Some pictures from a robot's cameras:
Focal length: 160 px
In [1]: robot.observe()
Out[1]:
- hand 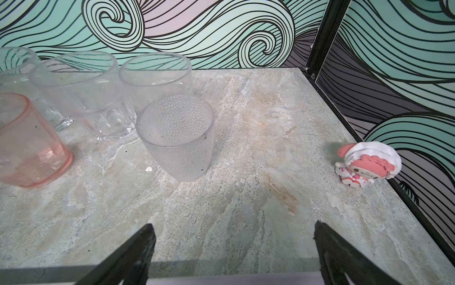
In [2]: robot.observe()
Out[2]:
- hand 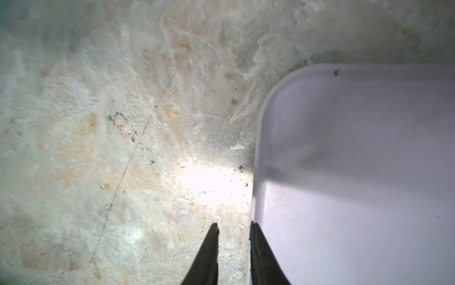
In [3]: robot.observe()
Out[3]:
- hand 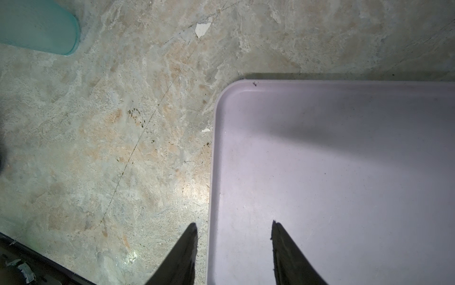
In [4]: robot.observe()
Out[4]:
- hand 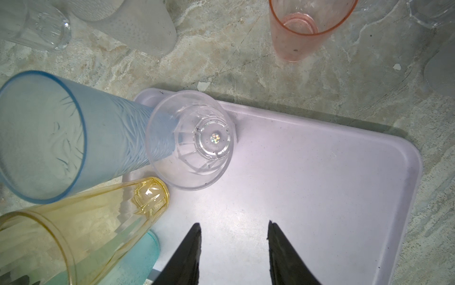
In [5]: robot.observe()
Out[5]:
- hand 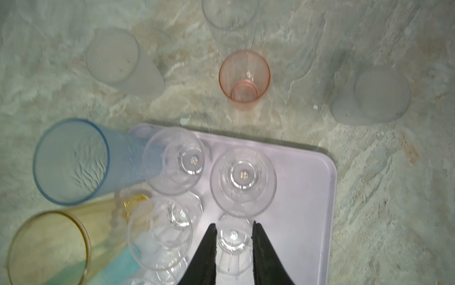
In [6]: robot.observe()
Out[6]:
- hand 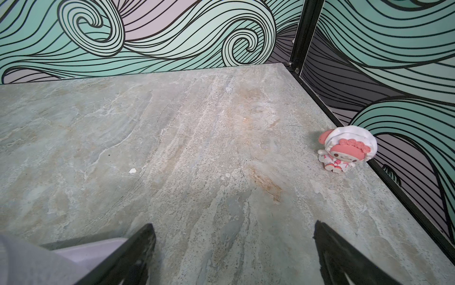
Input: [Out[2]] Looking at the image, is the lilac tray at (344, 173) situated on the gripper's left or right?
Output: Should be right.
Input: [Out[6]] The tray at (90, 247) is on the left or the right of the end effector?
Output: It's left for the tray at (90, 247).
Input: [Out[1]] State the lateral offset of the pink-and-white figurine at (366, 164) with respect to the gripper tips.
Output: Roughly 146 mm right.
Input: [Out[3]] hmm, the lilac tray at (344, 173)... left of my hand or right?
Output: Pretty sure it's right.
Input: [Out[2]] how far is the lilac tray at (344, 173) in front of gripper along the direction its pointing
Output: Close to 28 mm.
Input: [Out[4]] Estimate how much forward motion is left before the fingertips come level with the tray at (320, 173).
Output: The tray at (320, 173): 106 mm.
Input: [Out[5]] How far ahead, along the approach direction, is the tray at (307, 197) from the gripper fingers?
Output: 143 mm ahead.
